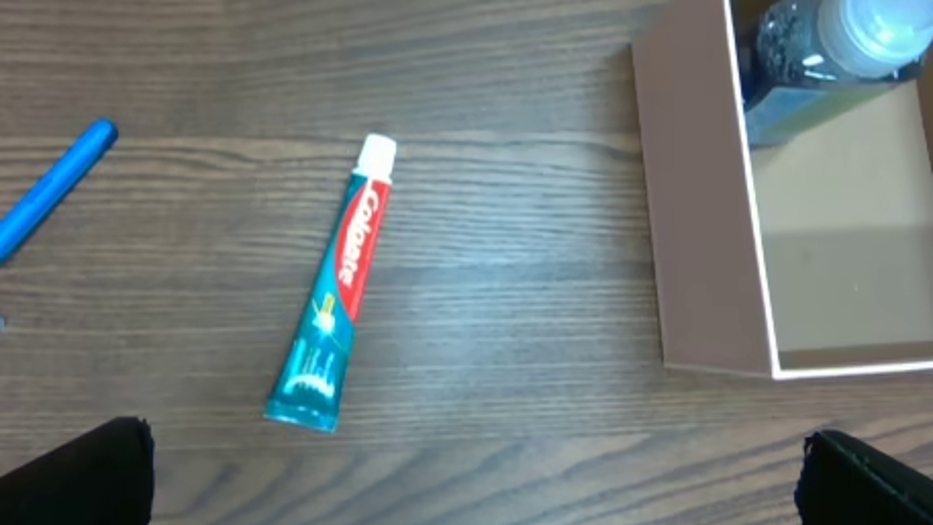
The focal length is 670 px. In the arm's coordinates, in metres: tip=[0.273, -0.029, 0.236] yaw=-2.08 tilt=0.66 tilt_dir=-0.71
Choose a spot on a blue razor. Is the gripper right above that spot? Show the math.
Blue razor: at (19, 233)
Going straight down, the gripper lands at: (403, 377)
Error right in the picture ≈ -0.183 m
Error up in the picture ≈ 0.065 m
Picture right, in the arm's axes = (cos(yaw), sin(yaw)) = (cos(-2.08), sin(-2.08)) = (-0.487, -0.873)
Picture up, in the arm's axes = (-sin(yaw), cos(yaw)) = (0.873, -0.487)
Move = error right × picture right + error up × picture up = -0.183 × (-0.487, -0.873) + 0.065 × (0.873, -0.487) = (0.146, 0.128) m
New position = tip + move = (0.273, -0.029) + (0.146, 0.128) = (0.419, 0.099) m
Length of the move = √(0.146² + 0.128²) = 0.194 m
Lined up (within 0.02 m)? 0.194 ≥ 0.02, so no
